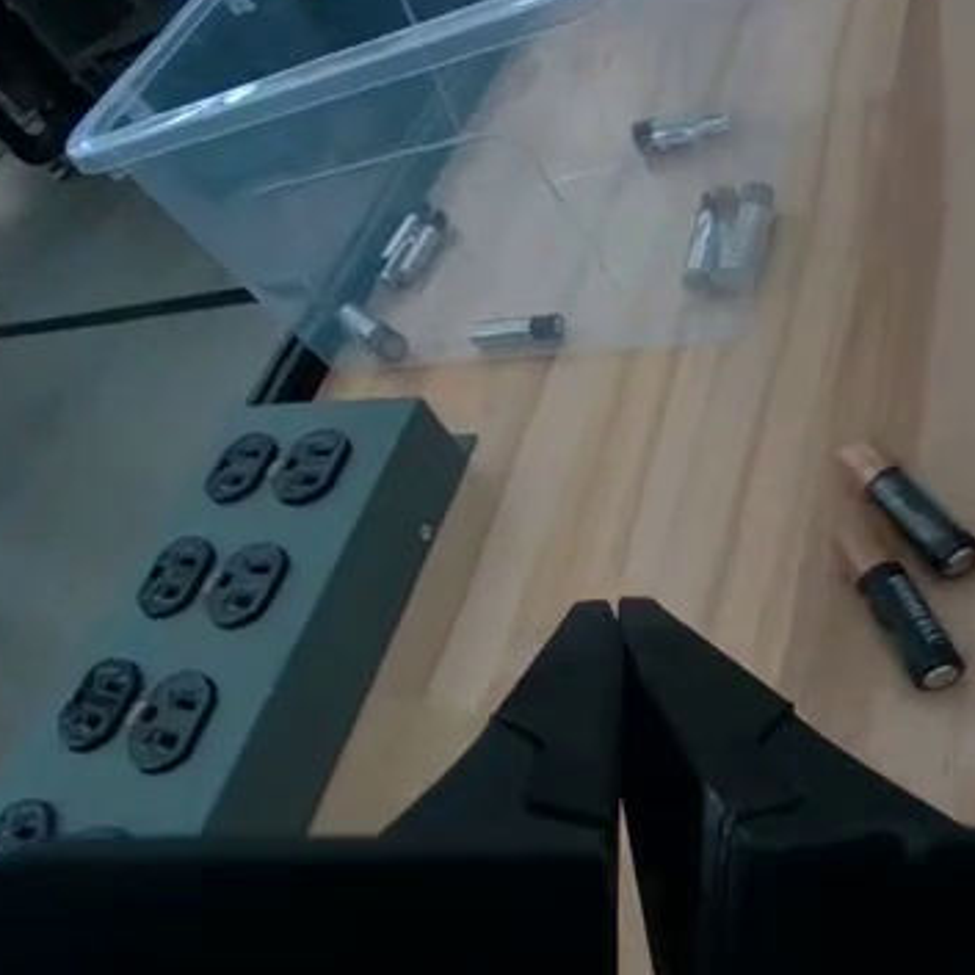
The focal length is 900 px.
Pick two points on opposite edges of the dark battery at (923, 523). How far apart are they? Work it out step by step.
Actual size ≈ 4.9 cm
Edges: (848, 448), (967, 567)
Size in pixels = √((967 - 848)² + (567 - 448)²) = 168 px
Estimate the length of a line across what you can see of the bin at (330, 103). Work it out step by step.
Actual size ≈ 26.9 cm
Edges: (128, 175), (807, 175)
Size in pixels = 807 - 128 = 679 px
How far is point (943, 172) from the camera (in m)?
0.335
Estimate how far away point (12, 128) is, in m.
3.284
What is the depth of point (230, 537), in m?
0.331
